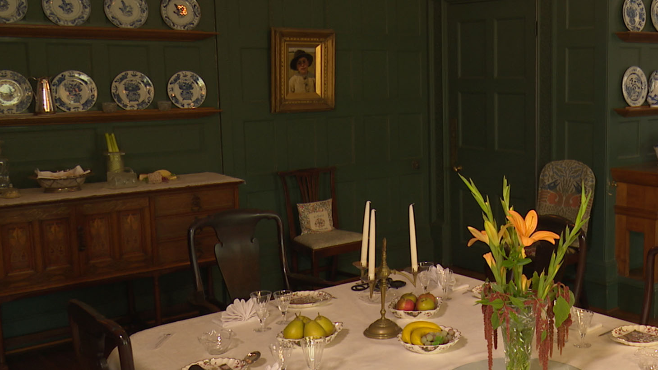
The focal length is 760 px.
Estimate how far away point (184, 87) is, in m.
5.156
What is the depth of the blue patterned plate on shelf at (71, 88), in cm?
471.1
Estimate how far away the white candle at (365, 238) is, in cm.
276.4
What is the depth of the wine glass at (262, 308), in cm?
279.5
